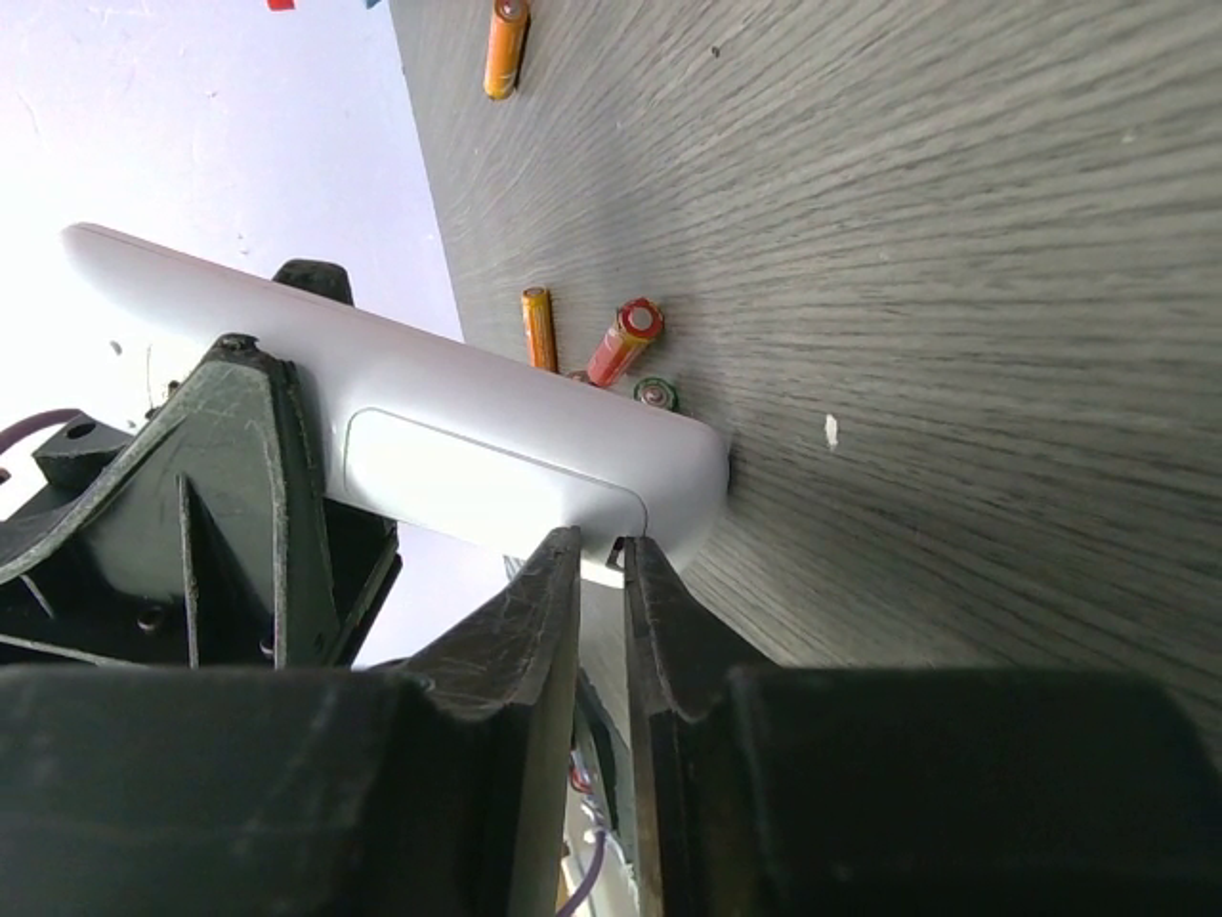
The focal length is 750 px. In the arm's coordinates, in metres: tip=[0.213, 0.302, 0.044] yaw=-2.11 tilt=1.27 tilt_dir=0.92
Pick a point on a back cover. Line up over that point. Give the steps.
Back cover: at (459, 476)
Where the gripper would land: (679, 529)
Error right in the picture ≈ -0.017 m
Error up in the picture ≈ 0.012 m
Picture right, in the arm's axes = (cos(yaw), sin(yaw)) = (cos(-2.11), sin(-2.11)) = (-0.513, -0.858)
Picture up, in the arm's axes = (-sin(yaw), cos(yaw)) = (0.858, -0.513)
Move = error right × picture right + error up × picture up = -0.017 × (-0.513, -0.858) + 0.012 × (0.858, -0.513) = (0.019, 0.008) m
New position = tip + move = (0.213, 0.302) + (0.019, 0.008) = (0.232, 0.310) m
Length of the move = √(0.019² + 0.008²) = 0.021 m
Lined up before moving (within 0.02 m)? 0.021 ≥ 0.02, so no
